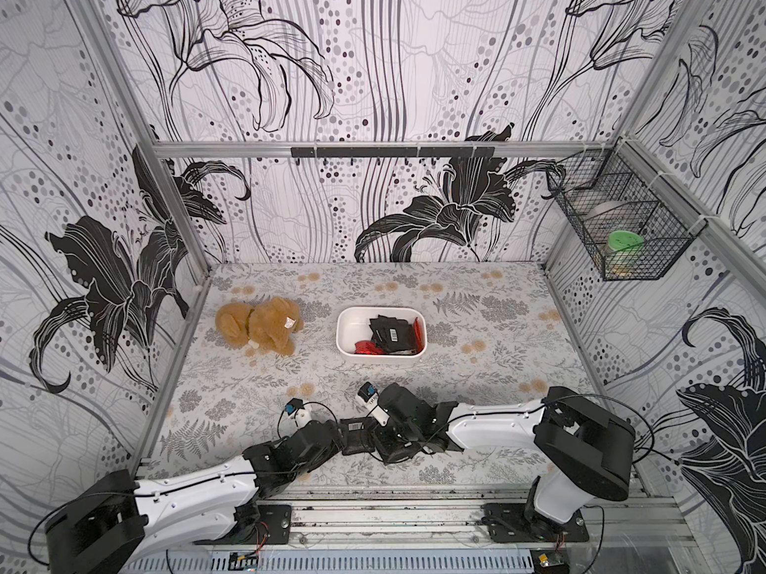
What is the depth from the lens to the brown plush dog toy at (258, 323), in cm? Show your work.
Actual size ≈ 13.3 cm
Edges: (253, 346), (263, 300)
Apparent size = √((263 - 253)² + (346 - 300)²) = 47 px
Focal length ≈ 360 px
Depth = focal length · actual size / apparent size = 360 · 13.3 / 47 = 101.9 cm
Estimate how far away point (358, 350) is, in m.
0.999
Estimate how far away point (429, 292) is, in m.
1.170
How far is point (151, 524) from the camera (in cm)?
44.8
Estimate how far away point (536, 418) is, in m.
0.494
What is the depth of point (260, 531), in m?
0.741
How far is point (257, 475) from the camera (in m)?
0.590
